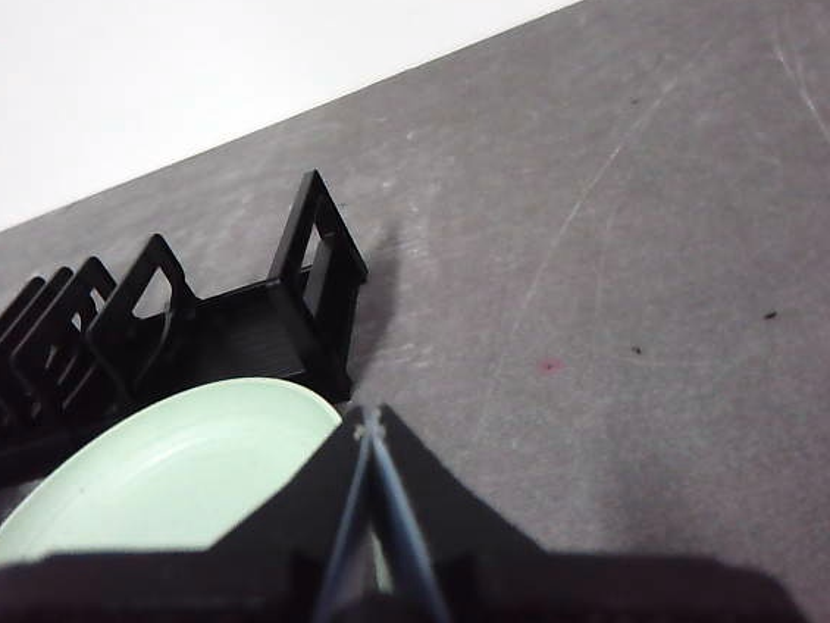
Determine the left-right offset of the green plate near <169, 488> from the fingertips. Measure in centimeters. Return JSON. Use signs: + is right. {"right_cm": -9}
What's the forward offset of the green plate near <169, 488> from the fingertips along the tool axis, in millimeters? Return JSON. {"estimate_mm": 142}
